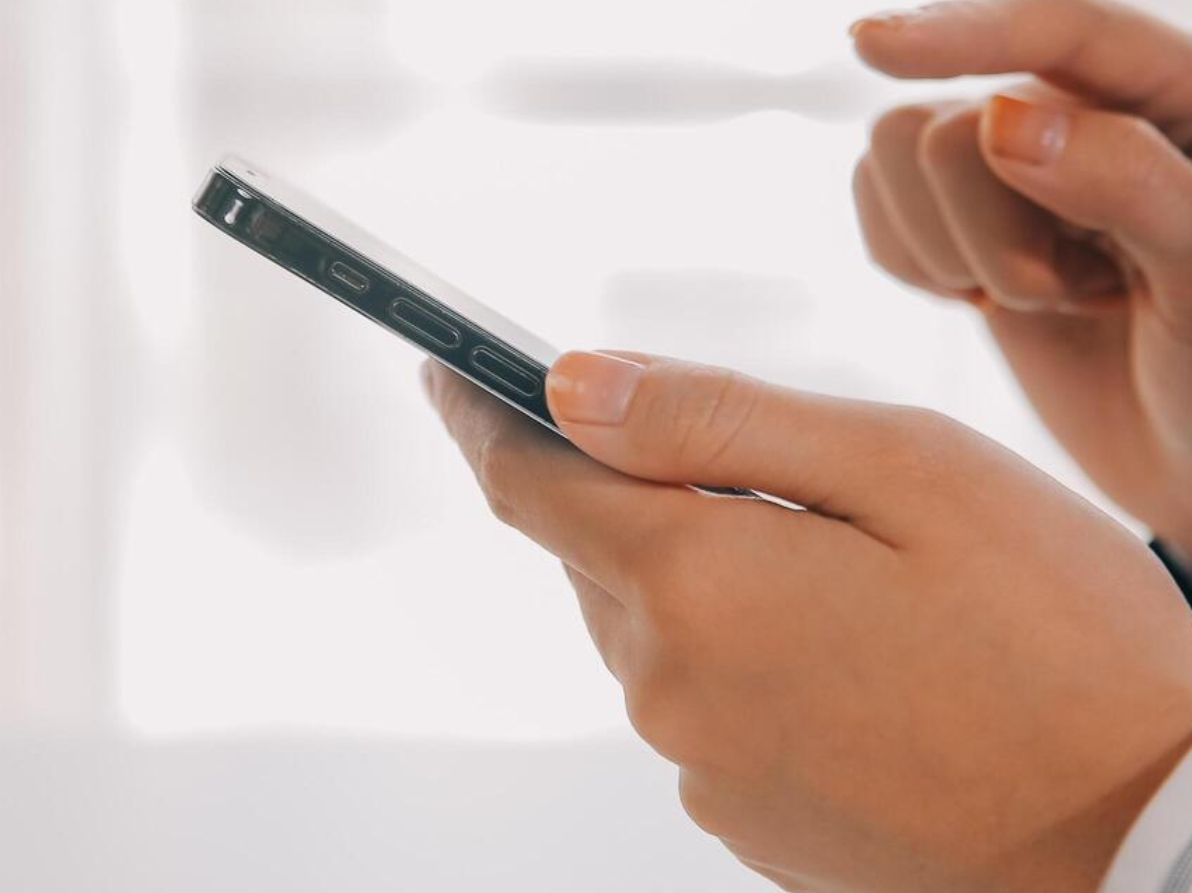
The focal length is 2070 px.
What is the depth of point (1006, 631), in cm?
39.0
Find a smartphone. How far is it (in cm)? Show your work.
Location: (388, 291)
Edge pixels: (212, 179), (792, 504)
Apparent size = sqrt((792 - 212)^2 + (504 - 179)^2) = 665 px
True size: about 14.1 cm
Distance from the camera = focal length * true size / apparent size = 2070 * 14.1 / 665 = 43.9 cm
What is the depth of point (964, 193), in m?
0.599
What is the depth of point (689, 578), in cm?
41.4
